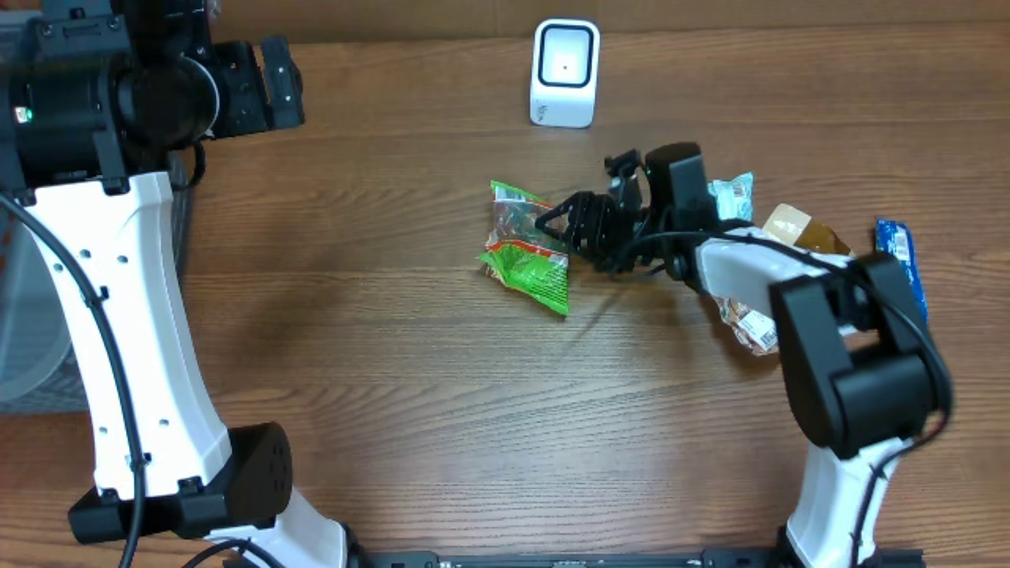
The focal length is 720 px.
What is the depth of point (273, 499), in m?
0.478
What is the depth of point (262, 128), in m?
0.539
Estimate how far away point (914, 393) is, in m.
0.498
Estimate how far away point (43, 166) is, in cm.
36.3
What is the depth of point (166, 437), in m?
0.399
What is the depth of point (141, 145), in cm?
38.5
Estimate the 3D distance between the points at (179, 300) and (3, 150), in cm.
11.6
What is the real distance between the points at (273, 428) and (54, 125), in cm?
23.5
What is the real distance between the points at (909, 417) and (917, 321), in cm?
6.8
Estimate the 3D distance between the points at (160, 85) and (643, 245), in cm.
55.0
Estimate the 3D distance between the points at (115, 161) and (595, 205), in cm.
56.1
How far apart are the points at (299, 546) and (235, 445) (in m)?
0.155
